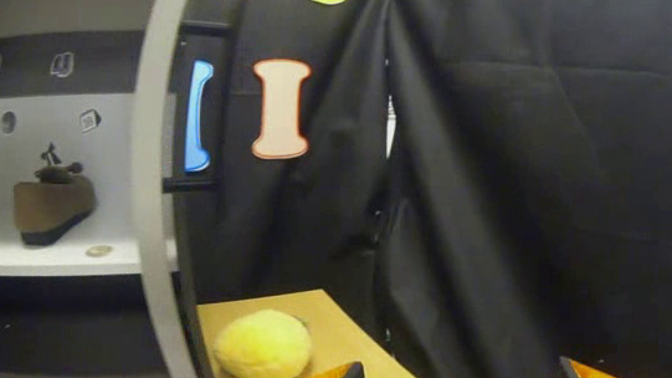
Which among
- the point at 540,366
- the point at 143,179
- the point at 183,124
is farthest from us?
the point at 540,366

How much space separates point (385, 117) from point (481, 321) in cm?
70.3

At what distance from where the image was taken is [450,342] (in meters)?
0.948

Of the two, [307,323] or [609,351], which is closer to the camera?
[609,351]

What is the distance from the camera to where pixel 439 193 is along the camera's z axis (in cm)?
95.2

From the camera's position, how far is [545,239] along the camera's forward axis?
75.0cm

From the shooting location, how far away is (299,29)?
3.512ft

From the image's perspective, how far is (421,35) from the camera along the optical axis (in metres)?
1.045

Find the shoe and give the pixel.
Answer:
[54, 203]

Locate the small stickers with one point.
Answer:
(62,64)

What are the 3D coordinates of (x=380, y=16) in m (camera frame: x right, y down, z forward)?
(0.108, -0.632, 1.177)

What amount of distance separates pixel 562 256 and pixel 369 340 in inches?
18.22

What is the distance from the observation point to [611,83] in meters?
0.610

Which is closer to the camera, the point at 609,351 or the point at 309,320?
the point at 609,351

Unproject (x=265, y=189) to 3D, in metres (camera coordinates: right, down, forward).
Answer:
(-0.194, 0.001, 1.062)

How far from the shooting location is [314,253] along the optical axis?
114.4cm

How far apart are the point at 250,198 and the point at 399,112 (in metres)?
0.488

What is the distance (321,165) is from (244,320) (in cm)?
58.9

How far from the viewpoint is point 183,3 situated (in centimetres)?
16.3
